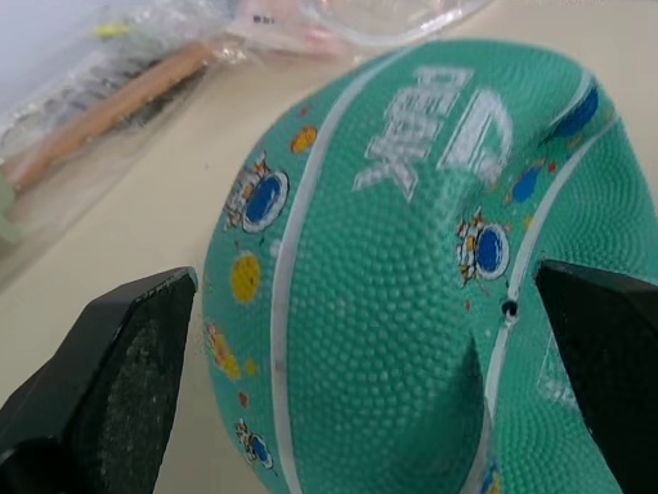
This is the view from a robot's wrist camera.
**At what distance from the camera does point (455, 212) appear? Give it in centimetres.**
about 9.2 centimetres

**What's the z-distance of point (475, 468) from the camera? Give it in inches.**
about 3.8 inches

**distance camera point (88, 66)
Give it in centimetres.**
about 47.8 centimetres

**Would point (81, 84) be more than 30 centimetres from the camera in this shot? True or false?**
true

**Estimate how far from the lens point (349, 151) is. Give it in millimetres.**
about 105 millimetres

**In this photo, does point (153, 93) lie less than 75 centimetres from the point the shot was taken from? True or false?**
true

